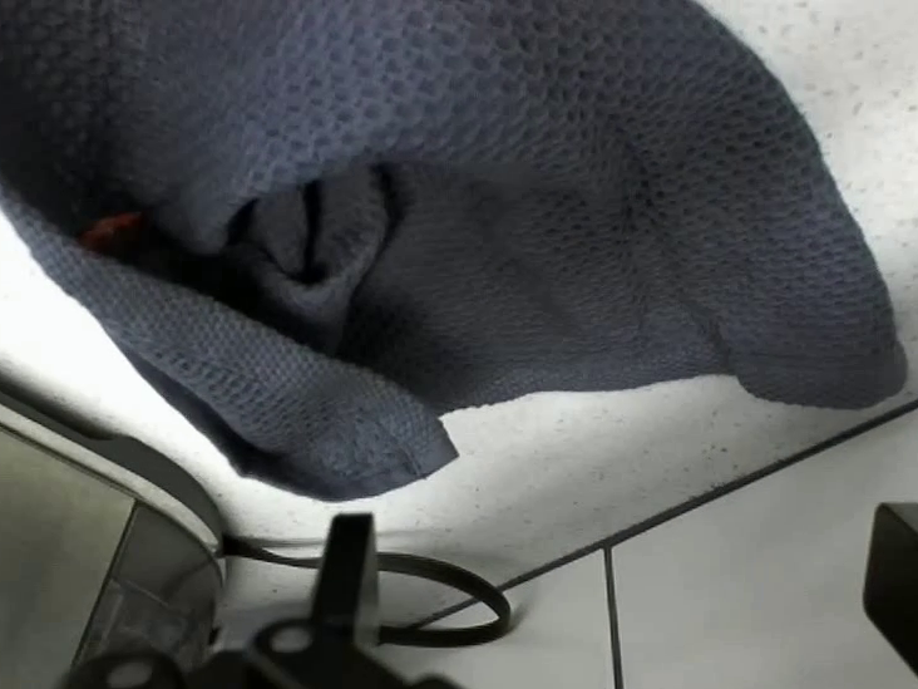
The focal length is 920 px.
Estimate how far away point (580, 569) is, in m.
0.455
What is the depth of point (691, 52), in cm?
23.8
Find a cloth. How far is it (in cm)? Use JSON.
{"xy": [395, 211], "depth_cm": 27.7}
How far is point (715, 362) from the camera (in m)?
0.333
